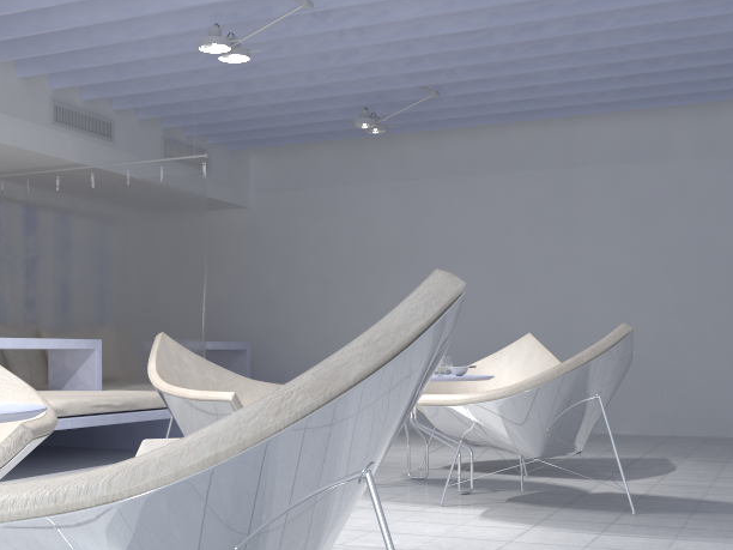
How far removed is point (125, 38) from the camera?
6.13 metres

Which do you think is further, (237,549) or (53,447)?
(53,447)

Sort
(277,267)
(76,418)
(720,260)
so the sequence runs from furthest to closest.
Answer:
(277,267) → (720,260) → (76,418)

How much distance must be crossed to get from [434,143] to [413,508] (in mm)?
5297

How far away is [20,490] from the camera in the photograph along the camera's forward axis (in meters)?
1.22

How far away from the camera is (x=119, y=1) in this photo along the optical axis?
5.74m

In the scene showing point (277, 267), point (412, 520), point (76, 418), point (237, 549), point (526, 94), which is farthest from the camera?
point (277, 267)

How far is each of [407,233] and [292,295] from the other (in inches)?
47.7

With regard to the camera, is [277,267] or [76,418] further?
[277,267]

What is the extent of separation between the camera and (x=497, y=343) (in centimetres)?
889

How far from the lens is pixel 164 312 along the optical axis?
23.4ft

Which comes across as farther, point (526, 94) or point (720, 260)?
point (720, 260)

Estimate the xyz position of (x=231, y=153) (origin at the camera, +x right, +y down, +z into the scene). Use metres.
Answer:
(-1.21, -1.08, 9.55)

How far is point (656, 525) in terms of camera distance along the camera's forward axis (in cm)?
397

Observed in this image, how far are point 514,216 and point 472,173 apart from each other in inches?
20.5

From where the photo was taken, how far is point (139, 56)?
651 cm

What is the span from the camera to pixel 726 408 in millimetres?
8216

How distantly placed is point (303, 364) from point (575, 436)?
5301 mm

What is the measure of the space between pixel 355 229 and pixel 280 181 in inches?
34.4

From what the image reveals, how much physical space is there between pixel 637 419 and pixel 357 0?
439 centimetres

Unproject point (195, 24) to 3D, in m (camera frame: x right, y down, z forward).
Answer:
(-0.95, -1.39, 5.96)

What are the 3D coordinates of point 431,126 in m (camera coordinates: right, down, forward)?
(0.52, -1.20, 8.76)

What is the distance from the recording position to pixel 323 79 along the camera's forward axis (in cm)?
720
